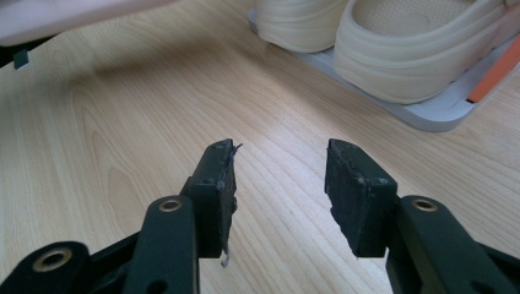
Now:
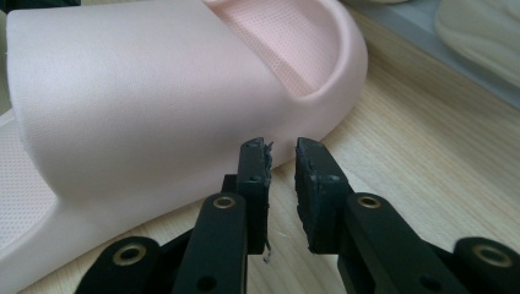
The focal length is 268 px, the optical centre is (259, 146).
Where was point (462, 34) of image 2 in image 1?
[340, 68]
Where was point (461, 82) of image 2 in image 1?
[355, 96]
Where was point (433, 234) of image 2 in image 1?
hidden
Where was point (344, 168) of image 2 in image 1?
[283, 150]
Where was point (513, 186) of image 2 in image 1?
[378, 152]
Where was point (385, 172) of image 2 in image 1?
[307, 150]
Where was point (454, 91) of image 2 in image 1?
[351, 101]
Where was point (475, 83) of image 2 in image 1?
[363, 96]
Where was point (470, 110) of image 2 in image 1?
[359, 112]
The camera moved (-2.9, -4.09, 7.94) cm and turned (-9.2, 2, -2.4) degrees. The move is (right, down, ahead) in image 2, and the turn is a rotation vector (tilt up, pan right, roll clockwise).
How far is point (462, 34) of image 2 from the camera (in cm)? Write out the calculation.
Match in image 1: (340, 68)
Lens distortion: small
Without the rotation = (340, 68) rotated by (9.2, -2, 2.4) degrees = (339, 23)
Disparity in x = 339 - 462 = -123 px
Pixels from centre = 339 - 259 = 80 px
Depth = (focal length * move right - pixels from centre * move ahead) / disparity = (268 * (-2.9) - 80 * 7.94) / (-123) = (-777.2 - 635.2) / (-123) = -1412.4 / (-123) = 11.5 cm
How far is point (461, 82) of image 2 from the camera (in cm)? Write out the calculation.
Match in image 1: (355, 96)
Lens distortion: small
Without the rotation = (355, 96) rotated by (9.2, -2, 2.4) degrees = (351, 55)
Disparity in x = 351 - 461 = -110 px
Pixels from centre = 351 - 259 = 92 px
Depth = (focal length * move right - pixels from centre * move ahead) / disparity = (268 * (-2.9) - 92 * 7.94) / (-110) = (-777.2 - 730.48) / (-110) = -1507.68 / (-110) = 13.7 cm
